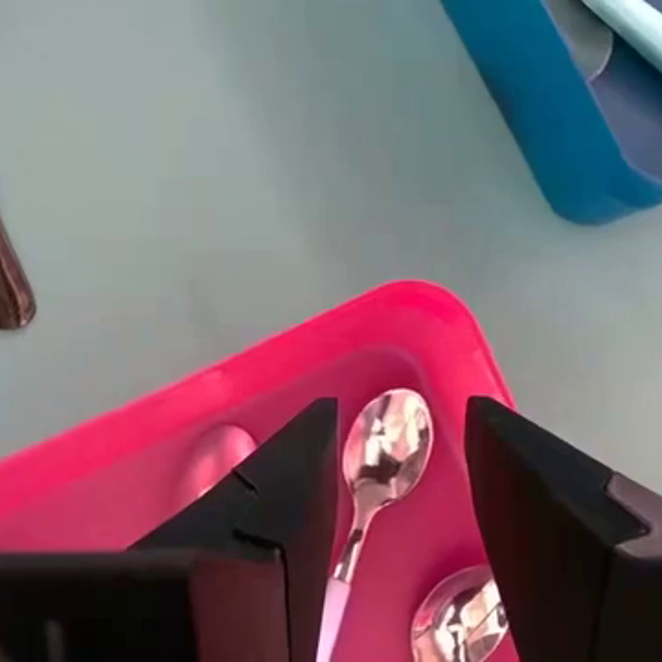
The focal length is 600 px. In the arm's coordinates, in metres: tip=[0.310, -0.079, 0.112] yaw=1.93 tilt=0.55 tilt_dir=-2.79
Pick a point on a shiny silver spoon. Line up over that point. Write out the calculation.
Shiny silver spoon: at (381, 451)
Spot straight below the gripper: (388, 447)
Offset right in the picture ≈ -0.003 m
Offset up in the picture ≈ -0.001 m
Picture right, in the arm's axes = (cos(yaw), sin(yaw)) = (cos(1.93), sin(1.93)) = (-0.352, 0.936)
Picture up, in the arm's axes = (-sin(yaw), cos(yaw)) = (-0.936, -0.352)
Move = offset right × picture right + offset up × picture up = -0.003 × (-0.352, 0.936) + (-0.001) × (-0.936, -0.352) = (0.002, -0.002) m
Goal = tip + move = (0.310, -0.079) + (0.002, -0.002) = (0.312, -0.081) m
Length of the move = √(0.002² + (-0.002)²) = 0.003 m
Lined up to begin with (within 0.02 m)? 0.003 < 0.02, so yes
